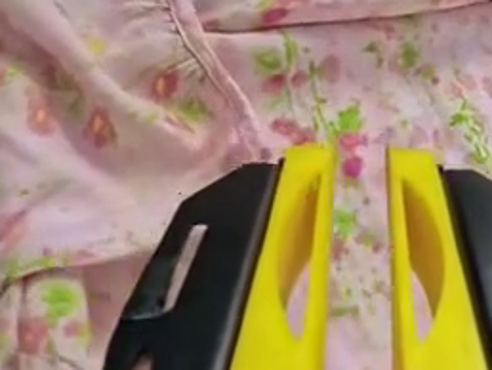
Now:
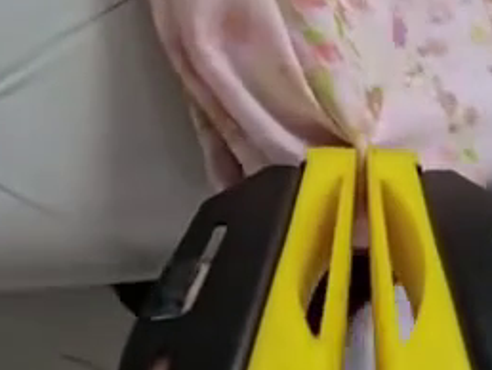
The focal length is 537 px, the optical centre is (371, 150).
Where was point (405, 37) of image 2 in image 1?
out of view
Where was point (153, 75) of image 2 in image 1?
out of view
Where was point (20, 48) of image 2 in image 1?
out of view
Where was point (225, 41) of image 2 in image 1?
out of view
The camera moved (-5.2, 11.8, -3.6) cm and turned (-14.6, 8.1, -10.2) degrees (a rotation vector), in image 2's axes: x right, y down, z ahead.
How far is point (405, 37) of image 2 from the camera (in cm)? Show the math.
Same point in image 1: out of view, so can't triangulate
Depth ≈ 27.1 cm
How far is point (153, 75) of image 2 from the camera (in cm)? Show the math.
Same point in image 1: out of view, so can't triangulate
Depth ≈ 19.7 cm
